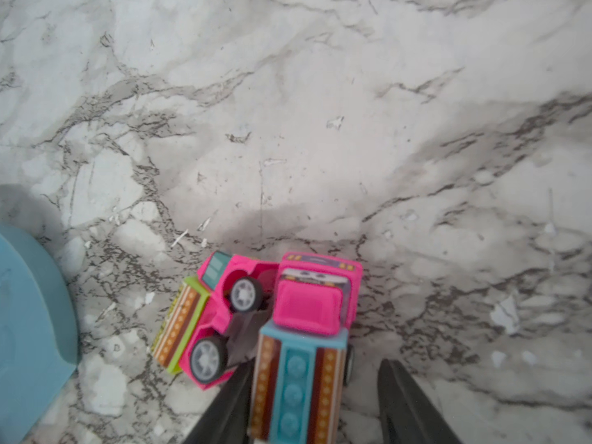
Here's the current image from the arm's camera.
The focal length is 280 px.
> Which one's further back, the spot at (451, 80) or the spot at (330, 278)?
the spot at (451, 80)
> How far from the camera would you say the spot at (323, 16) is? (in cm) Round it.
13 cm
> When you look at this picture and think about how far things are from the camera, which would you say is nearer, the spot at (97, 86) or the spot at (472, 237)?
the spot at (472, 237)
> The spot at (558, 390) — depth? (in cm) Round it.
8 cm
